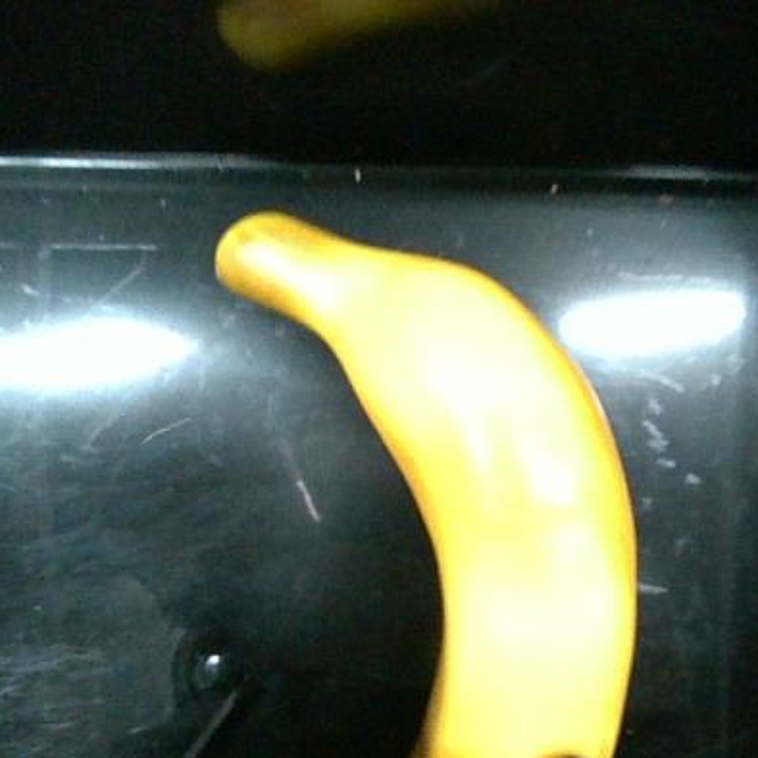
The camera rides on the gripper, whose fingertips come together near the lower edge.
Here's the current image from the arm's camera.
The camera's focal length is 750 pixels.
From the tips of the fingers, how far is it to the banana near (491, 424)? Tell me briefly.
Close to 0.086 meters.
